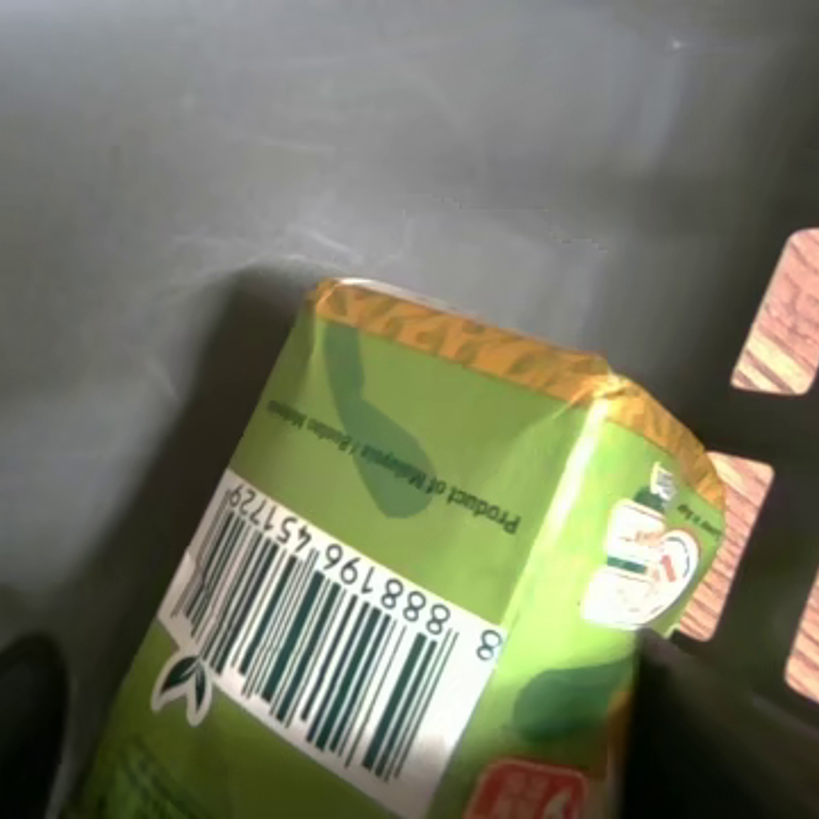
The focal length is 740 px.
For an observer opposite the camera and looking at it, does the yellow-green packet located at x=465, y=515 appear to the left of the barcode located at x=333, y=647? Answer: yes
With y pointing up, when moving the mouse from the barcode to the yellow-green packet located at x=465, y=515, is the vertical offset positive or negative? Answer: positive
